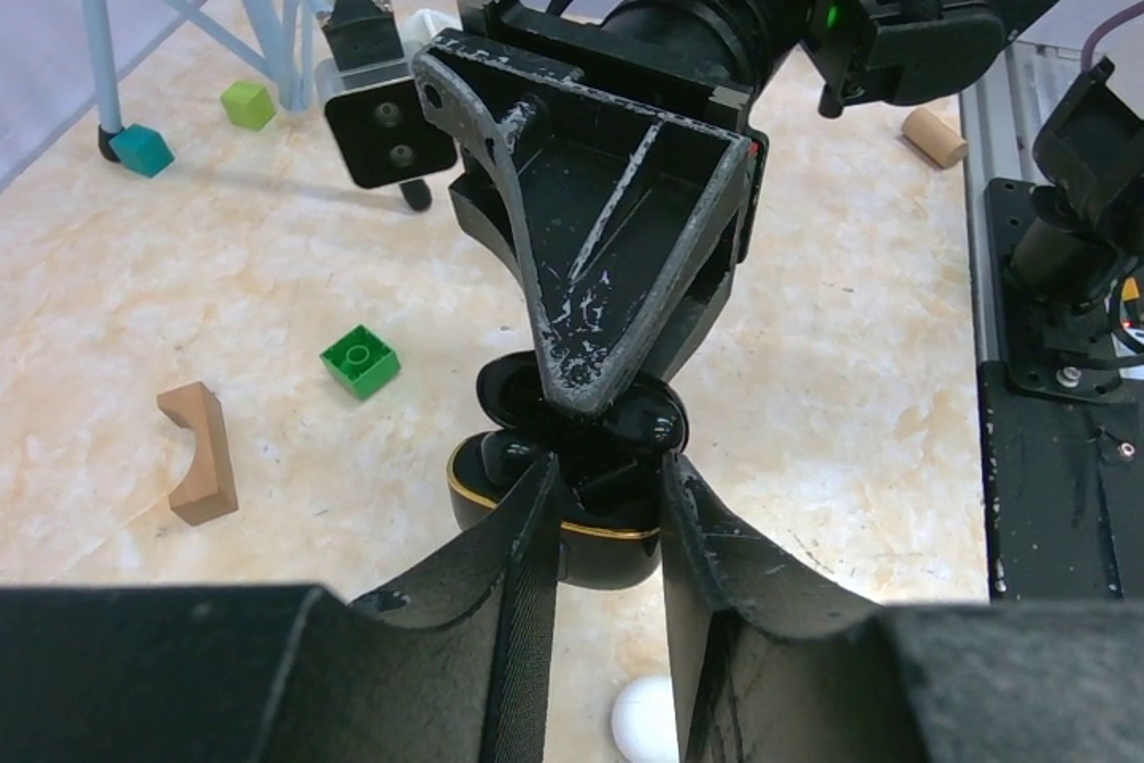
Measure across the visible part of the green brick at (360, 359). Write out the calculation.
Physical span ≈ 3.9 cm
Edges: (343, 337), (382, 387)
Apparent span = sqrt((382 - 343)^2 + (387 - 337)^2) = 63 px
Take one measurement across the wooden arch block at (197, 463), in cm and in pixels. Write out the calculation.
Physical span ≈ 8.0 cm
Edges: (186, 384), (206, 521)
Apparent span = sqrt((206 - 186)^2 + (521 - 384)^2) = 138 px
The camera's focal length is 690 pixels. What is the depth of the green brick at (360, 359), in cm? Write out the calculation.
Depth = focal length * physical span / apparent span = 690 * 3.9 / 63 = 42.7 cm
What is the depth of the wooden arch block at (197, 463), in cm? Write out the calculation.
Depth = focal length * physical span / apparent span = 690 * 8.0 / 138 = 40.0 cm
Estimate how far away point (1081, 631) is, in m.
0.03
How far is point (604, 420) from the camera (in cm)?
15.4
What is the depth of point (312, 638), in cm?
3.3
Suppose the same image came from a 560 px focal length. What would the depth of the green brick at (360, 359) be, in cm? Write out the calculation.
Depth = focal length * physical span / apparent span = 560 * 3.9 / 63 = 34.7 cm
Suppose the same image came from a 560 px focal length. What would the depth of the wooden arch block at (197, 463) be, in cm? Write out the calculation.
Depth = focal length * physical span / apparent span = 560 * 8.0 / 138 = 32.5 cm
